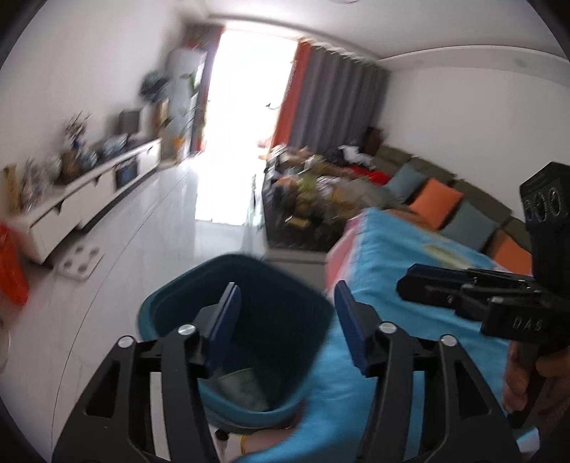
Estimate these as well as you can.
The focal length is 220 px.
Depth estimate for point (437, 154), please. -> 2.07 m from the camera.
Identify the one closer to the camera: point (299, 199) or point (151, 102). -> Point (299, 199) is the nearer one.
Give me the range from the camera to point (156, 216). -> Around 1.50 m.
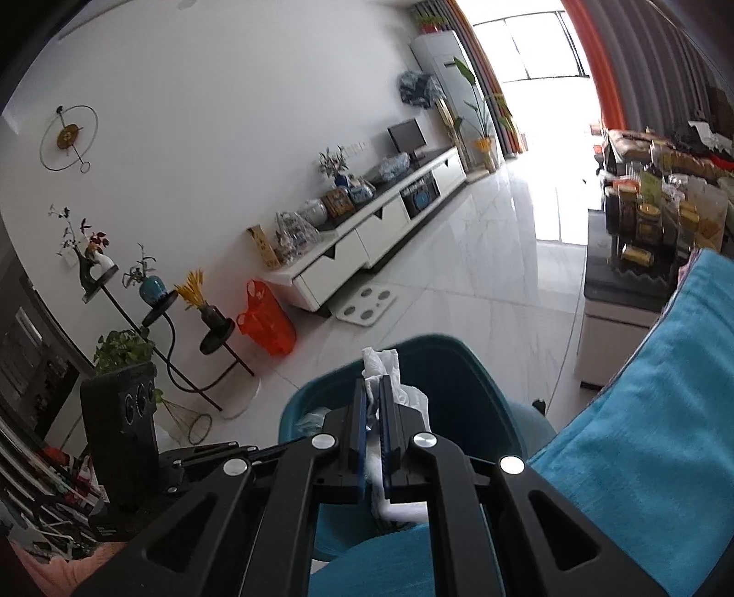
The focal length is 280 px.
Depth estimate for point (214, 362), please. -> 1.48 m from the camera.
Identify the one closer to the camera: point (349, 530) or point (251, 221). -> Point (349, 530) is the nearer one.
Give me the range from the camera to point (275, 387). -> Around 1.37 m.
